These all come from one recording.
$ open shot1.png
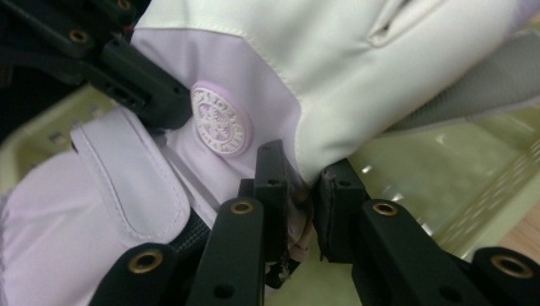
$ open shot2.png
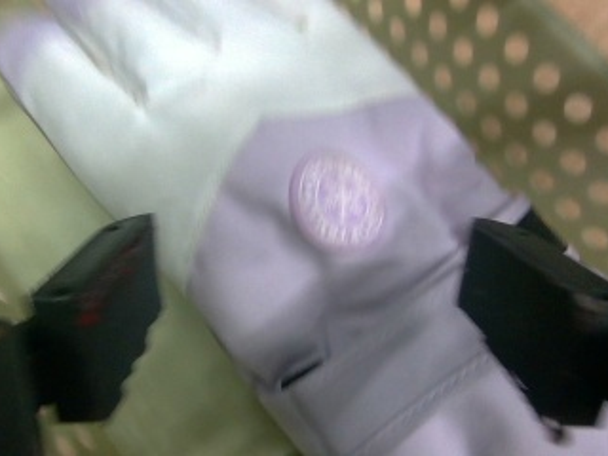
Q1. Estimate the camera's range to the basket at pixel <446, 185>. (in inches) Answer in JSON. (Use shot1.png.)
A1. {"answer_in": 7.0}

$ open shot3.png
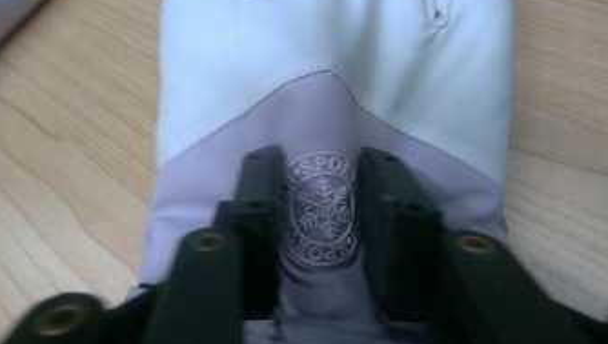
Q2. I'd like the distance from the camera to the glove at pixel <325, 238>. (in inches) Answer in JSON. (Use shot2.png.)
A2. {"answer_in": 4.5}

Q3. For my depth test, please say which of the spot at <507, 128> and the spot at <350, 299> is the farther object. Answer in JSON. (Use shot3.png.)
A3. {"answer": "spot at <507, 128>"}

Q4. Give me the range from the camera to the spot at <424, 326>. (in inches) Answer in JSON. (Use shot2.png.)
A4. {"answer_in": 4.5}

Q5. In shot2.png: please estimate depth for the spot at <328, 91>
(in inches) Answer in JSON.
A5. {"answer_in": 5.3}

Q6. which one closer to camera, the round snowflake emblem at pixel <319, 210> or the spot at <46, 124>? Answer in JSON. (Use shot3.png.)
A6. {"answer": "round snowflake emblem at pixel <319, 210>"}

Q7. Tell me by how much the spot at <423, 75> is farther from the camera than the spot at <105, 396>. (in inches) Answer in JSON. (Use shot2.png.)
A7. {"answer_in": 5.1}

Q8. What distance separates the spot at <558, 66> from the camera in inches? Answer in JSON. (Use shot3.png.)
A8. {"answer_in": 5.3}

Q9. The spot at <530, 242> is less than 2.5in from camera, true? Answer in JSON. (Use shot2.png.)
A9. {"answer": false}

